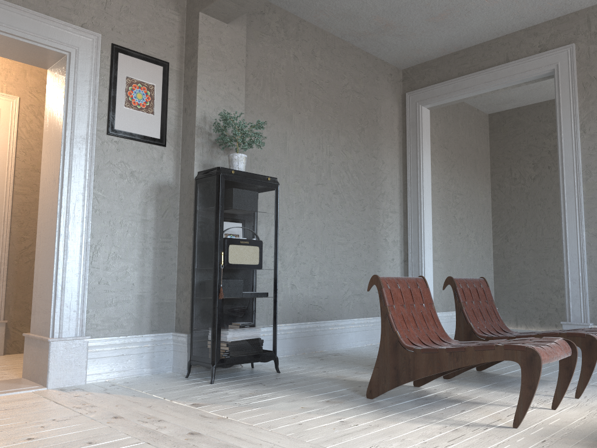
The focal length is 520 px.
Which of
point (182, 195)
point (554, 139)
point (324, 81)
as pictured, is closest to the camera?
point (182, 195)

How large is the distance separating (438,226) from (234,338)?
3.96m

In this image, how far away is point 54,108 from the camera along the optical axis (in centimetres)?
358

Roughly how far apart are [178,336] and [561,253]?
5561mm

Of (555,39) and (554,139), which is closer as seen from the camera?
(555,39)

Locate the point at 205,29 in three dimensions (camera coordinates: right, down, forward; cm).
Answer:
(-91, -154, 409)

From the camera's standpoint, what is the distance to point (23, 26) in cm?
328

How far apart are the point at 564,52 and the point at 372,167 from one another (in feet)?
7.29

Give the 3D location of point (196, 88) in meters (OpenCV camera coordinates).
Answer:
(-0.96, -1.05, 4.00)

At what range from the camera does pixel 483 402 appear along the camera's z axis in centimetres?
290

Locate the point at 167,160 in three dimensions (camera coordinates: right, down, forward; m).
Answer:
(-1.18, -0.49, 3.98)

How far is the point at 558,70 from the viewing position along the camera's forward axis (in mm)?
5072

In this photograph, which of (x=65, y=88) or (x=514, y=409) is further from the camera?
(x=65, y=88)

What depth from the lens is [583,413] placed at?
2669mm

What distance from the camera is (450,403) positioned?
2.87 m

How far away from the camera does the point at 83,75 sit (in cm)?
354

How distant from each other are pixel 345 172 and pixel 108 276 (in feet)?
8.99

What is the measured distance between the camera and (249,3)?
393cm

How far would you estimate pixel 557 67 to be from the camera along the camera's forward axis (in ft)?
16.7

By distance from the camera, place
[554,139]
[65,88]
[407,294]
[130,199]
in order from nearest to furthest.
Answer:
[407,294], [65,88], [130,199], [554,139]

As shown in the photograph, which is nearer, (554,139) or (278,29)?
(278,29)

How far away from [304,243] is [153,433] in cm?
285

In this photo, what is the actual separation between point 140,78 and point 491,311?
3131 millimetres
